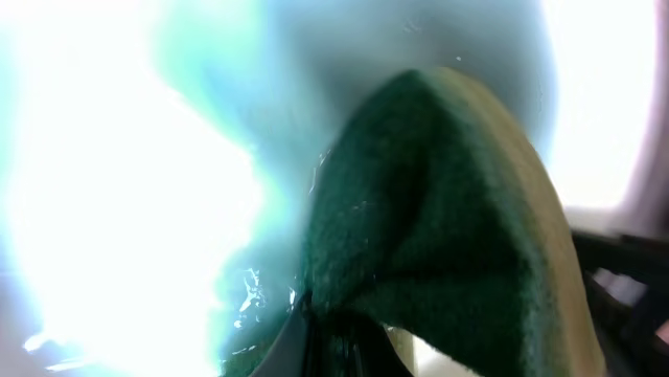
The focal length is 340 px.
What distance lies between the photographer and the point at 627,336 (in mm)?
109

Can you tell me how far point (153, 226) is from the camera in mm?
84

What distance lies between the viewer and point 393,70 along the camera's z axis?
88 millimetres

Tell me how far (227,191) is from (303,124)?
26 mm

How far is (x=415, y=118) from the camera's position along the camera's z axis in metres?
0.095

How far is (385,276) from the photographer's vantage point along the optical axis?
91 mm

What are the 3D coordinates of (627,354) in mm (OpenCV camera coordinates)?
(91, 51, 105)

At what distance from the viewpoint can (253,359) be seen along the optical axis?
11.5 cm

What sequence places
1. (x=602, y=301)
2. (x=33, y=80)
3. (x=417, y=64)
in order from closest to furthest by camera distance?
(x=33, y=80) → (x=417, y=64) → (x=602, y=301)

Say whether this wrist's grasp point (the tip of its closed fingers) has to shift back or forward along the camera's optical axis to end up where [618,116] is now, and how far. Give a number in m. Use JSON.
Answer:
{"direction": "forward", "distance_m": 0.030}

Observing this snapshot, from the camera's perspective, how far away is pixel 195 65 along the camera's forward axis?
72mm

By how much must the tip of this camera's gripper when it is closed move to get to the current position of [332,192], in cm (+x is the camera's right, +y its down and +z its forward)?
(0.0, -3.3, 0.4)

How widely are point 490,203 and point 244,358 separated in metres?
0.093

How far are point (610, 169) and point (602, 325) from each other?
6.3 centimetres

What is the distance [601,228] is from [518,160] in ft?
0.302

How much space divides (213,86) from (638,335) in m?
0.149

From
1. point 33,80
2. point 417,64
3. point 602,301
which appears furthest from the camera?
point 602,301

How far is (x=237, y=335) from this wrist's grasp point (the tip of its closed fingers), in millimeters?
36

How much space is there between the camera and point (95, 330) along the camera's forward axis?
92mm

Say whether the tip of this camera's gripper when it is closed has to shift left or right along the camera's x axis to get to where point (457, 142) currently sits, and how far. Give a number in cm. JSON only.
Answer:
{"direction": "right", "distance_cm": 3.4}

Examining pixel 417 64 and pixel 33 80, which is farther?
pixel 417 64

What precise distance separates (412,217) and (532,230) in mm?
31

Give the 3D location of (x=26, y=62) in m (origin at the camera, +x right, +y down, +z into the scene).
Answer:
(-0.059, -0.024, 0.064)

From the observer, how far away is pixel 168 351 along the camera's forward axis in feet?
0.333

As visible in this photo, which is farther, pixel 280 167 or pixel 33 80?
pixel 280 167

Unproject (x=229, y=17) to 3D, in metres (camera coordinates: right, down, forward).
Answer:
(-0.022, -0.036, 0.071)

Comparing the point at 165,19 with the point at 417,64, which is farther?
the point at 417,64
